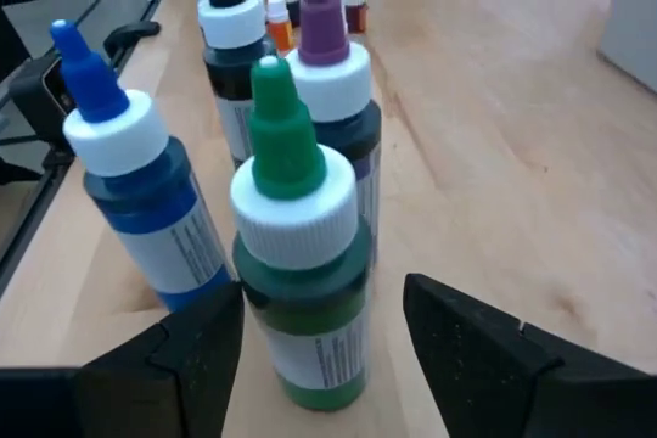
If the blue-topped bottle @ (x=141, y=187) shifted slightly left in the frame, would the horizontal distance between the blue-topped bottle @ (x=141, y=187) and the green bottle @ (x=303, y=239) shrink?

No

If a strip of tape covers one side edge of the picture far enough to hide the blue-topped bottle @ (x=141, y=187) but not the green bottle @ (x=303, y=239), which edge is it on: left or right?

Left

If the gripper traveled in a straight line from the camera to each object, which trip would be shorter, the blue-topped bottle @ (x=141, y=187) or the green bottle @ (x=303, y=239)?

The green bottle

